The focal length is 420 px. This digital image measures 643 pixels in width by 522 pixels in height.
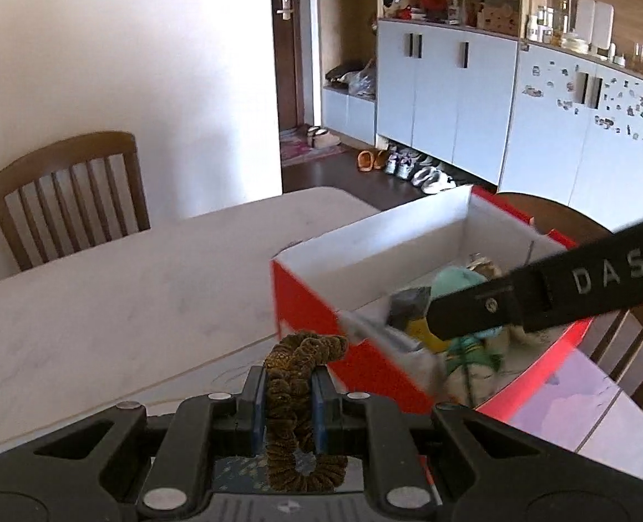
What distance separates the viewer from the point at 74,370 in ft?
1.219

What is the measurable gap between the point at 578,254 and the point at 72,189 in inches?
48.17

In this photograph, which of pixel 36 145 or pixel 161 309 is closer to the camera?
pixel 161 309

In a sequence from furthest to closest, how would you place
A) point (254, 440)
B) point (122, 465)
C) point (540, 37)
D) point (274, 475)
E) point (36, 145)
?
point (540, 37) → point (36, 145) → point (274, 475) → point (254, 440) → point (122, 465)

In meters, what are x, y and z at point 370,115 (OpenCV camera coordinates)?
(0.340, -0.984, 2.684)

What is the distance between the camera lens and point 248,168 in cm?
141.9

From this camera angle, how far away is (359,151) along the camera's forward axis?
2911mm

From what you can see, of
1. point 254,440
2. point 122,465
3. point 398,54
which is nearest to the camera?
point 122,465

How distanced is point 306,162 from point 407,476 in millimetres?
2797

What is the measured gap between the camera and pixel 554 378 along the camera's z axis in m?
0.374

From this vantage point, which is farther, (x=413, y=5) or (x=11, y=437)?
(x=413, y=5)

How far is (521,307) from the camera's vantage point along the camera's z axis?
0.114 metres

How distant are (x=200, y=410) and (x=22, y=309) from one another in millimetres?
508

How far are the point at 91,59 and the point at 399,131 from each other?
1.970 meters

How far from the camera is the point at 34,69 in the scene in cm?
83.2

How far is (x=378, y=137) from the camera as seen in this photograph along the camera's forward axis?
8.915 feet

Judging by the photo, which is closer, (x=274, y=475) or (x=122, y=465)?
(x=122, y=465)

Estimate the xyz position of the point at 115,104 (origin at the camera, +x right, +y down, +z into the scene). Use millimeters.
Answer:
(-582, -461, 1032)

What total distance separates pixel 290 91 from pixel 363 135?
2.377 ft

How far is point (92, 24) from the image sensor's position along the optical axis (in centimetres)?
87.3

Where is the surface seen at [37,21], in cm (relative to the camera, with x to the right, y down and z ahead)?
(-72.9, -64.9, 77.0)

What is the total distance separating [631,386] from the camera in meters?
1.197

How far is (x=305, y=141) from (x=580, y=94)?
6.545 ft
